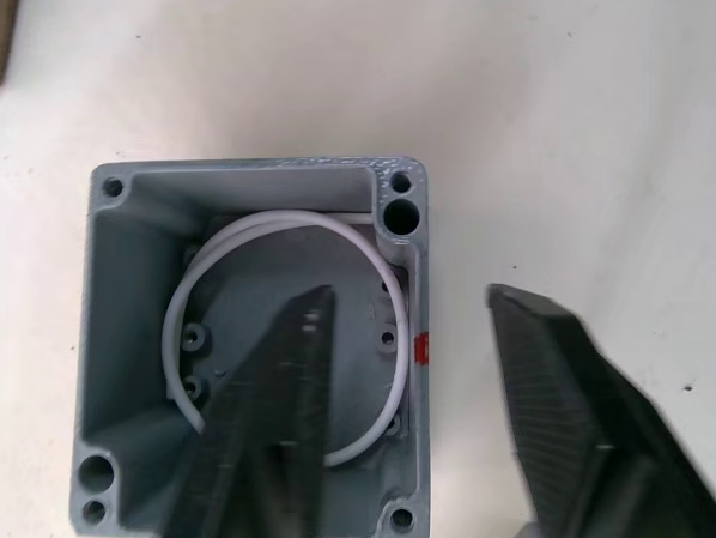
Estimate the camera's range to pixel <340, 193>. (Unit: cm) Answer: 10.7
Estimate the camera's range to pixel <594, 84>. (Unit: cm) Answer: 12.9
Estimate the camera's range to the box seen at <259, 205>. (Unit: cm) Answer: 11.8
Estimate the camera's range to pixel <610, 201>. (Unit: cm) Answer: 12.5
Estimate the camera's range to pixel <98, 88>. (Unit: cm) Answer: 14.2
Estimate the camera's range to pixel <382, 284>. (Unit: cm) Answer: 11.6
